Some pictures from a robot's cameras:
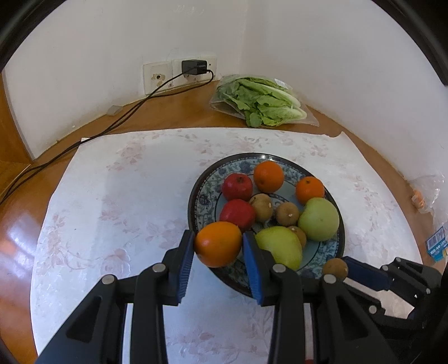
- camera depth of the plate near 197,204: 6.4 inches
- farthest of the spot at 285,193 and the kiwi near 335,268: the spot at 285,193
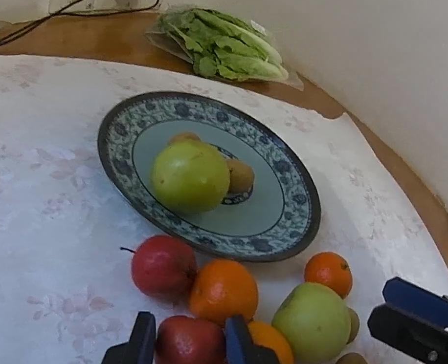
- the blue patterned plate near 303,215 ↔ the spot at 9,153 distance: 8.6 inches
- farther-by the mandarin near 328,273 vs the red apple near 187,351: 2.8 inches
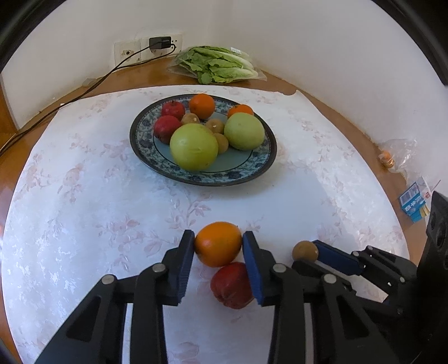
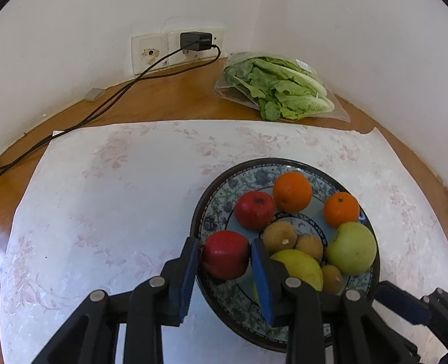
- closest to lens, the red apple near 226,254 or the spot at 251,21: the red apple near 226,254
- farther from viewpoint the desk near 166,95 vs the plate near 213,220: the desk
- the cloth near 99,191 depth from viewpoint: 6.7 inches
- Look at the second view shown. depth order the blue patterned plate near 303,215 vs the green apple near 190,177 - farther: the blue patterned plate
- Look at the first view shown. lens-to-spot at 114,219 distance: 6.2 inches
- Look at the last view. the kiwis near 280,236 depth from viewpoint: 5.3 inches
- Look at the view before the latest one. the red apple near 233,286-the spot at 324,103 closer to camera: the red apple near 233,286
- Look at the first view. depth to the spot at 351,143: 12.7 inches
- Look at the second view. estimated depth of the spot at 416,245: 12.6 inches
